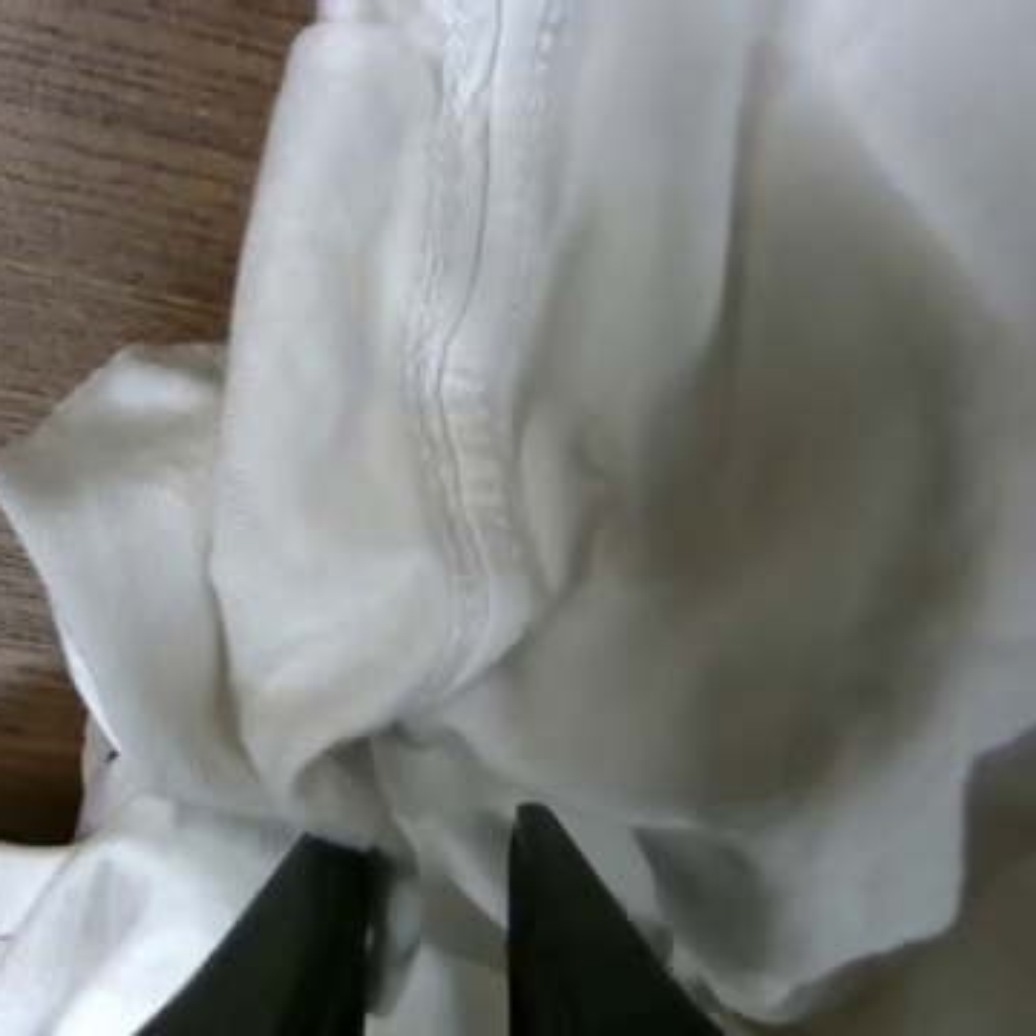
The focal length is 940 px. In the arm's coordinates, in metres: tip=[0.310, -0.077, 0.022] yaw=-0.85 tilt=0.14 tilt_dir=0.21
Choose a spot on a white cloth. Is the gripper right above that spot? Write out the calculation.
White cloth: at (741, 473)
Spot straight below the gripper: (430, 804)
Error right in the image ~ 0.034 m
Error up in the image ~ 0.035 m
Image right, in the arm's axes = (cos(yaw), sin(yaw)) = (cos(-0.85), sin(-0.85)) = (0.660, -0.751)
Image up, in the arm's axes = (-sin(yaw), cos(yaw)) = (0.751, 0.660)
Move = error right * image right + error up * image up = 0.034 * (0.660, -0.751) + 0.035 * (0.751, 0.660) = (0.049, -0.002) m
Goal = tip + move = (0.310, -0.077) + (0.049, -0.002) = (0.359, -0.079) m
Distance to move = sqrt(0.049**2 + (-0.002)**2) = 0.049 m
Lined up (within 0.02 m)? 0.049 >= 0.02, so no
